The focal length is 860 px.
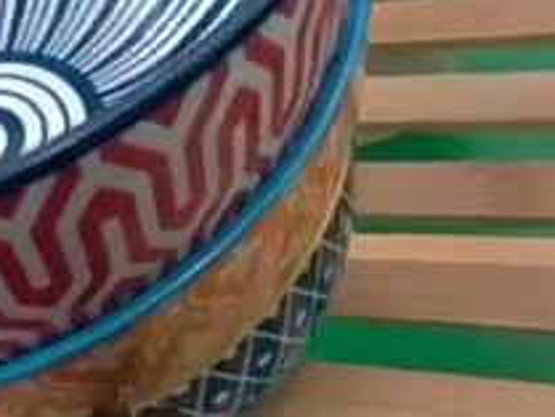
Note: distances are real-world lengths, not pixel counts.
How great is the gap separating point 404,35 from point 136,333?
0.158 metres

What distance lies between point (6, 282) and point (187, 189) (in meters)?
0.022

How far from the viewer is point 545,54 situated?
0.794 feet

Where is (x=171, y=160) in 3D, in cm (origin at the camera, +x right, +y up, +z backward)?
(-1.1, 0.5, -9.0)

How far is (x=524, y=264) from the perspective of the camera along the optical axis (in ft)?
0.662

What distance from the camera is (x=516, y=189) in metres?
0.210

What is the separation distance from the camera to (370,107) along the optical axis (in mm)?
231

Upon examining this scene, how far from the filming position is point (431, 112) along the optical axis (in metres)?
0.227

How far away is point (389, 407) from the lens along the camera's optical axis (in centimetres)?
18.4

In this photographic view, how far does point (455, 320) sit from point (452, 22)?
0.283 ft

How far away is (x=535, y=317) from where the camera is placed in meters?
0.191

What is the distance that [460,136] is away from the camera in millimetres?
229

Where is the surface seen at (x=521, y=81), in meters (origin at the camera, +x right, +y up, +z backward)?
(0.055, 0.029, -0.228)

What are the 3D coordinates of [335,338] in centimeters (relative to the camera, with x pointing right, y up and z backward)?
(1.2, -2.9, -20.1)

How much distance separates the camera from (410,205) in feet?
0.694
